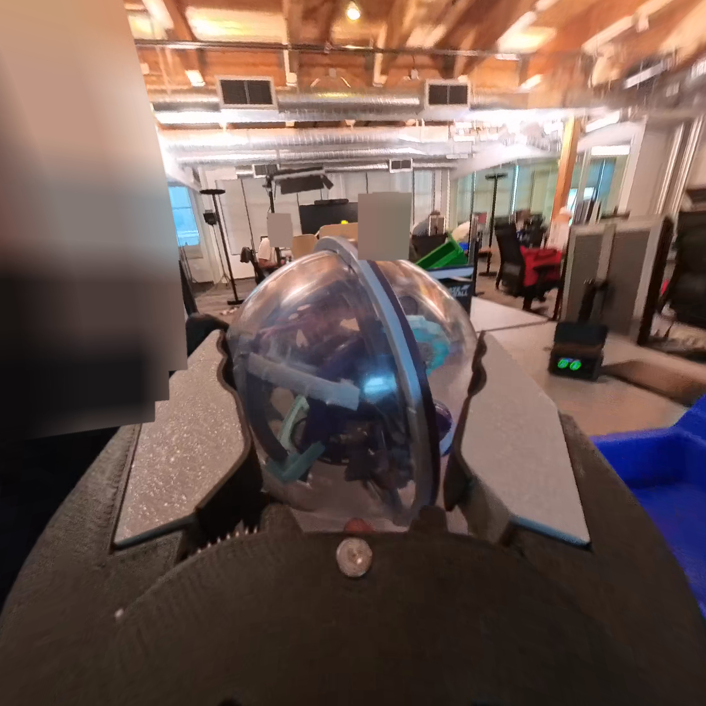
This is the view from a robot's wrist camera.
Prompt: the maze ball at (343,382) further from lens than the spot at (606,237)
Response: Nope

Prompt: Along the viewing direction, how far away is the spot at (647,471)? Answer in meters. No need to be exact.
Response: Roughly 0.32 m

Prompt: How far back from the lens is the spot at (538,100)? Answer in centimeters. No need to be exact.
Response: Roughly 456 cm

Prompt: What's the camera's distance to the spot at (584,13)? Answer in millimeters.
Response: Roughly 3760 mm

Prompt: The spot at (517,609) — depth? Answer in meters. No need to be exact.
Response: Roughly 0.04 m

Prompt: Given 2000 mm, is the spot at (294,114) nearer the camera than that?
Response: Nope

